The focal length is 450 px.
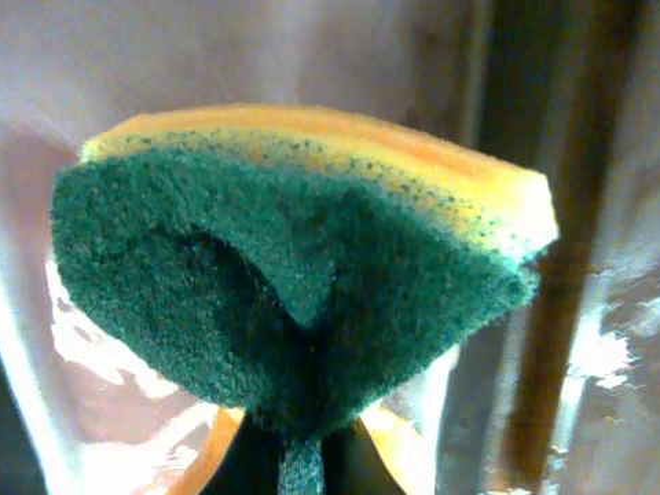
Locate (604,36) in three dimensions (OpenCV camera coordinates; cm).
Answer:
(7.4, -5.7, 12.3)

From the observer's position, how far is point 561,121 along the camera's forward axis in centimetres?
13.2

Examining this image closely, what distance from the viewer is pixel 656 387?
16.9cm

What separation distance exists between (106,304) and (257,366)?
28 millimetres

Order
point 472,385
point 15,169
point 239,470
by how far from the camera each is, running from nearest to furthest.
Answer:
point 239,470
point 15,169
point 472,385

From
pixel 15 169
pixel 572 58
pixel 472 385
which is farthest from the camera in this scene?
pixel 472 385

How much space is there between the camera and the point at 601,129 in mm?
133

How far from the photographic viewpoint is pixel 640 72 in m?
0.13

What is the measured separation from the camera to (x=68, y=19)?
0.415ft

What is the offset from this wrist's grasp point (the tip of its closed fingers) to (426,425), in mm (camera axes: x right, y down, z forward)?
(44, 38, 86)

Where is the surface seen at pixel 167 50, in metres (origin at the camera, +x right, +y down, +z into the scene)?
(-0.048, -0.058, 0.128)

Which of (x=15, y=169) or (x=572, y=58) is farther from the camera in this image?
(x=15, y=169)

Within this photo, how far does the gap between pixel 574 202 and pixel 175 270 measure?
12.4 centimetres

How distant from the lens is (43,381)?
0.18 metres

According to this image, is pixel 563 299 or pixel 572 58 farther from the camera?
pixel 563 299

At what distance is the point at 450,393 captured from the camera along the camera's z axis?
0.571 feet

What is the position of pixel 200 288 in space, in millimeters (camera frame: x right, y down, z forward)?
(-22, 7, 74)

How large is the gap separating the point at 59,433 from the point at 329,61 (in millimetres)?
194

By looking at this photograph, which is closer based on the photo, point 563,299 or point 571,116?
point 571,116

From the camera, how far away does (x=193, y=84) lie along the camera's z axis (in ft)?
0.43

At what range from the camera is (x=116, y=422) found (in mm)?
189

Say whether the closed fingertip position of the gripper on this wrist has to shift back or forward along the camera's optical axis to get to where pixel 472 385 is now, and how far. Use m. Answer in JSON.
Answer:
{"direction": "forward", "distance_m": 0.077}

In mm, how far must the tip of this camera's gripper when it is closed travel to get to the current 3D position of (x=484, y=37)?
107

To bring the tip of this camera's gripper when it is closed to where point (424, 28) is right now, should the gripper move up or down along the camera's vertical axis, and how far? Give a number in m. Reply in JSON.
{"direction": "up", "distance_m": 0.094}

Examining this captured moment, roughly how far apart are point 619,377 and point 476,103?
0.381 feet

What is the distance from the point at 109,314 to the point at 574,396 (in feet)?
0.55
